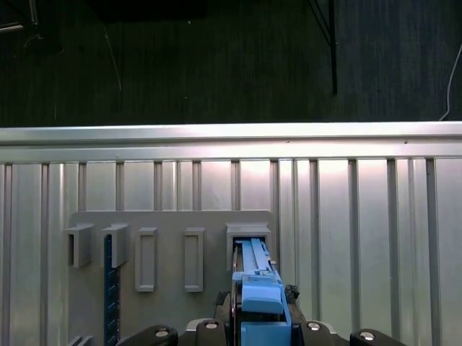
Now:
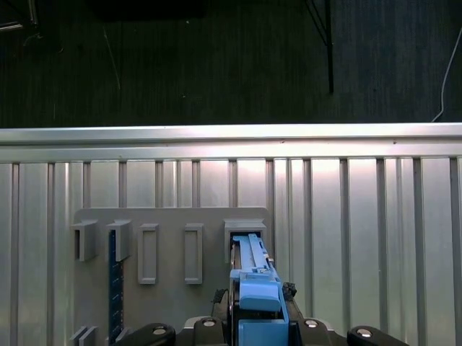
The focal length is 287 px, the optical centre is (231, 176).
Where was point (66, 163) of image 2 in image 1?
[61, 164]
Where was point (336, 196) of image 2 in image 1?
[344, 199]
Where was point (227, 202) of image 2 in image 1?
[229, 205]
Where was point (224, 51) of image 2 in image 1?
[226, 51]
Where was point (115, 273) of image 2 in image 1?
[111, 280]
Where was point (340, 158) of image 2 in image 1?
[348, 158]
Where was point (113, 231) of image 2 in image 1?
[109, 235]
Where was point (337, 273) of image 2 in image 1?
[346, 280]
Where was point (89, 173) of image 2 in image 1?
[85, 174]
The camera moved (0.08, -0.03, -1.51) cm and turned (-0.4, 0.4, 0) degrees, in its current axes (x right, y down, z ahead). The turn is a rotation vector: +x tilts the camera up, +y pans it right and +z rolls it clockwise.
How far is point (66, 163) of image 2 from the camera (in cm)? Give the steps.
Same point in image 1: (61, 164)
Lens distortion: small
With the camera's turn undone = (61, 164) rotated by (0.4, -0.4, 0) degrees = (58, 162)
Parallax in x = 58 - 66 = -8 px, too small to triangulate
Estimated depth ≈ 30.3 cm
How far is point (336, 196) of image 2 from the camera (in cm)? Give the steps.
Same point in image 1: (344, 199)
Lens distortion: small
With the camera's turn undone = (344, 199) rotated by (0.4, -0.4, 0) degrees = (342, 197)
Parallax in x = 342 - 336 = 6 px, too small to triangulate
Estimated depth ≈ 30.3 cm
